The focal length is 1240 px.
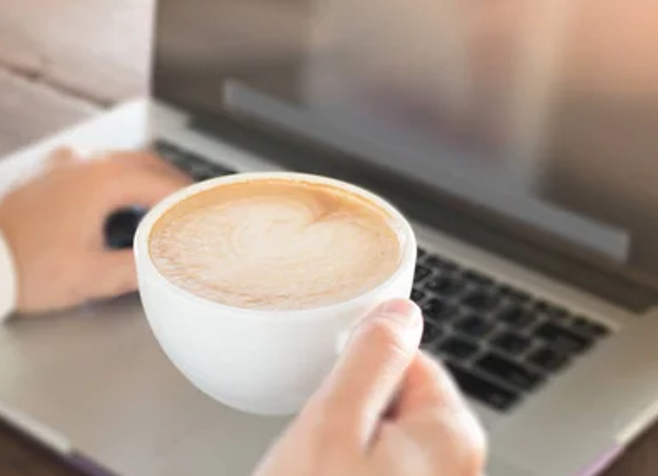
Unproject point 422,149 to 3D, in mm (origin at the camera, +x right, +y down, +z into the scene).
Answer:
(45, -42, 598)

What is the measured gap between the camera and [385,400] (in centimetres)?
30

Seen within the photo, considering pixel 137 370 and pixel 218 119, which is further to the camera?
pixel 218 119

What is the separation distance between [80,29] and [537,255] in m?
0.42

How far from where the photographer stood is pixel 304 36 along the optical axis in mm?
623

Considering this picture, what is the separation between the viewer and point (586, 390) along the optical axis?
50 cm

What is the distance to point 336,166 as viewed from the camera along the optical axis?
526 millimetres

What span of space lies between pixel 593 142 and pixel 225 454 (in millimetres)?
228

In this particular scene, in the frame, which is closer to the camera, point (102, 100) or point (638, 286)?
point (638, 286)

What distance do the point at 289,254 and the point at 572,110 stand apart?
0.93ft

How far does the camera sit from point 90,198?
20.7 inches

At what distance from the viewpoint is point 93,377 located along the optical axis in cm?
49

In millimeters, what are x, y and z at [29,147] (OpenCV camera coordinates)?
(-166, -50, 682)

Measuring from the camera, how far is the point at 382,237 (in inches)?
12.6

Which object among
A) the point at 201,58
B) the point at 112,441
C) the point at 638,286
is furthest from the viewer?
the point at 201,58

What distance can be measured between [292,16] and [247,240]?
1.08 feet

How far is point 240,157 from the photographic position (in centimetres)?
48

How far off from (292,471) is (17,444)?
0.20m

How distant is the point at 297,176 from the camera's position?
342 millimetres

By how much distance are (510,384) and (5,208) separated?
239 millimetres

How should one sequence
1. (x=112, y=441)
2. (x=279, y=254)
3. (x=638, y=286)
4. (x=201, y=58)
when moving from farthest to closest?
(x=201, y=58), (x=638, y=286), (x=112, y=441), (x=279, y=254)

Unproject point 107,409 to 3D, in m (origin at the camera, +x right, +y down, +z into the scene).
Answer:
(-0.09, 0.07, 0.48)

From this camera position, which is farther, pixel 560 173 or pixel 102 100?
pixel 102 100
